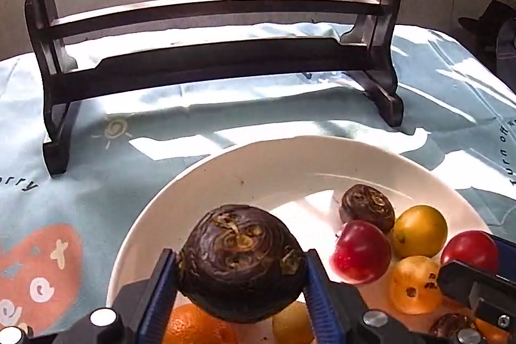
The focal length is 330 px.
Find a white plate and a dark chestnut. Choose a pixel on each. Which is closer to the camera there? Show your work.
White plate: pixel (276, 165), depth: about 24.7 cm
Dark chestnut: pixel (241, 263), depth: about 10.3 cm
Comparison: 10.3 < 24.7
Closer: dark chestnut
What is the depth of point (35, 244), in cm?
20.1
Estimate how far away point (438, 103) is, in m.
0.341
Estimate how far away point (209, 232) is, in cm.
11.4
